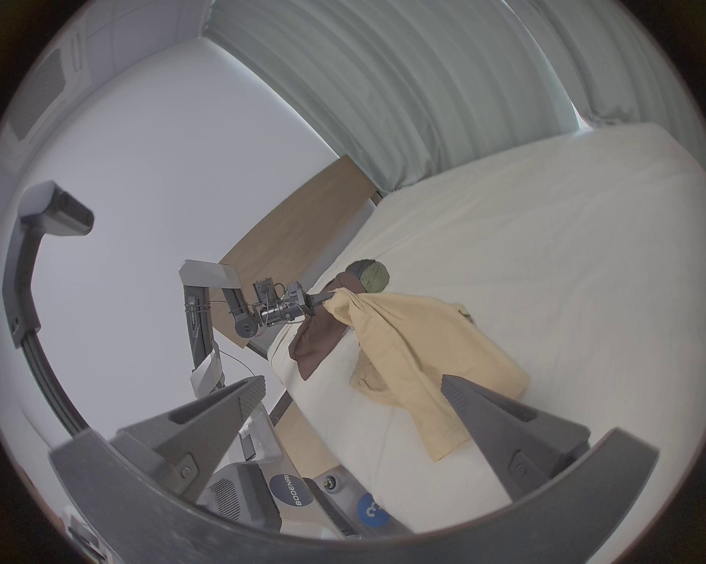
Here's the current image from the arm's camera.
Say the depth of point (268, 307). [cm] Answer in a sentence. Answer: Point (268, 307) appears at a camera distance of 48.2 centimetres.
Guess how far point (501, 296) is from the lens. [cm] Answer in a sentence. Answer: From the lens, point (501, 296) is about 33.7 centimetres away.
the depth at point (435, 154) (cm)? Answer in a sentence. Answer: Point (435, 154) appears at a camera distance of 102.7 centimetres.
